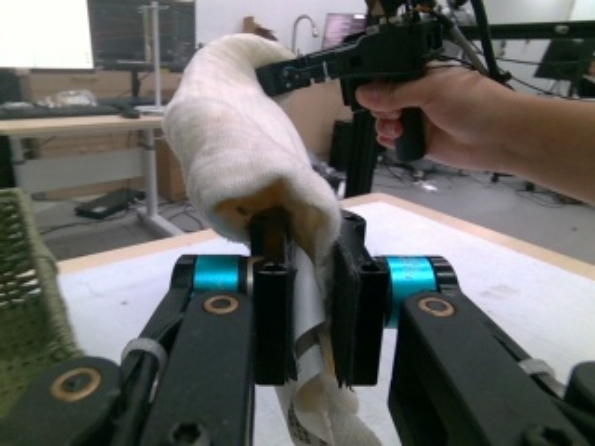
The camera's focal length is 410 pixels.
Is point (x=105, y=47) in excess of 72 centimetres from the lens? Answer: yes
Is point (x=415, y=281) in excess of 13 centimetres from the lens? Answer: no
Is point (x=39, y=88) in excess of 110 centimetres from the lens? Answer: yes
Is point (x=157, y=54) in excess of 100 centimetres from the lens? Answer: yes
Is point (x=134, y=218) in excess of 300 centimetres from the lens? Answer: no
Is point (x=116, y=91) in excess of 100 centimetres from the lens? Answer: yes
